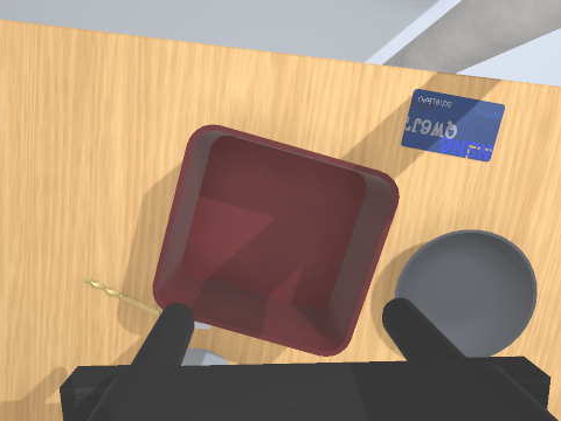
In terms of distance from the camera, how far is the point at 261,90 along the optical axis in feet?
1.149

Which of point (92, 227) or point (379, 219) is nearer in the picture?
point (379, 219)

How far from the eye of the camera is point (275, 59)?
34.6cm

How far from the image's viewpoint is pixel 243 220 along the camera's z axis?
36.6 centimetres

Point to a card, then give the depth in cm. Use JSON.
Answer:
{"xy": [452, 125], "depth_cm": 35.8}

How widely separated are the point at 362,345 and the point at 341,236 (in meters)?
0.120

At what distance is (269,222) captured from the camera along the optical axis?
1.204 ft

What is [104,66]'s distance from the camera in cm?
34.3

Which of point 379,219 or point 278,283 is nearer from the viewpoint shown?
point 379,219

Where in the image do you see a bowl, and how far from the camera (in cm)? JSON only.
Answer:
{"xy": [471, 289], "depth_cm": 38.0}

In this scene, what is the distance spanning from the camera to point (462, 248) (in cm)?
37.1

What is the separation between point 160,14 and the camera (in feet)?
3.192

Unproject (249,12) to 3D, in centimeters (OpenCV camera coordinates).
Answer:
(-8.3, -52.5, 97.7)

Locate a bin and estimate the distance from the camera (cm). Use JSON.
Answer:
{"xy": [274, 240], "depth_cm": 37.0}

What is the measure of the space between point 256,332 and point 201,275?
10.3 cm

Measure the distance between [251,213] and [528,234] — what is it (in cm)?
27.2

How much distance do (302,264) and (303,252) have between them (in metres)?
0.013

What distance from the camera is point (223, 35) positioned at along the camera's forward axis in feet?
3.231

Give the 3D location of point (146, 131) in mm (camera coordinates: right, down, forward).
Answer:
(-131, -77, 354)
